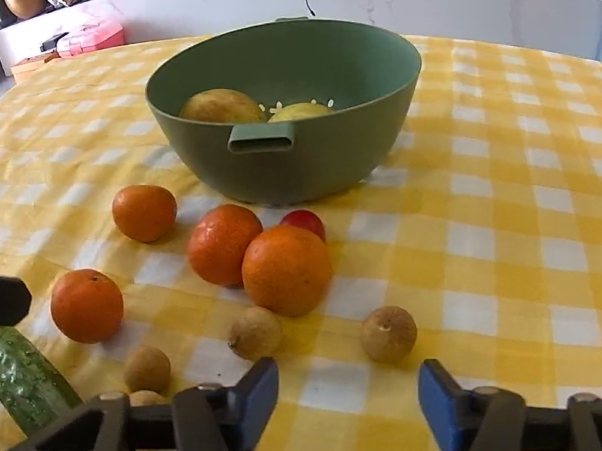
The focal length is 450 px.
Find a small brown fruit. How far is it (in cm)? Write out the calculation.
Location: (389, 334)
Opposite edges: (388, 305), (388, 364)
Span in the image = 364 - 305 = 59 px
True span: about 2.9 cm
Depth = focal length * true span / span in the image = 450 * 2.9 / 59 = 22.1 cm
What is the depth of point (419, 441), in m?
0.19
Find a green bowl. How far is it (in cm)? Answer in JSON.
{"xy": [296, 170], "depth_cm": 25.7}
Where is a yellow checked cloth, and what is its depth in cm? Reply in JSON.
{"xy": [597, 218], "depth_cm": 28.9}
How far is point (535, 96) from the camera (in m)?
0.42
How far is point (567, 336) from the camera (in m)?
0.23
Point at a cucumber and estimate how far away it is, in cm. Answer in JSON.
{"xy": [17, 376], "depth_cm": 17.0}
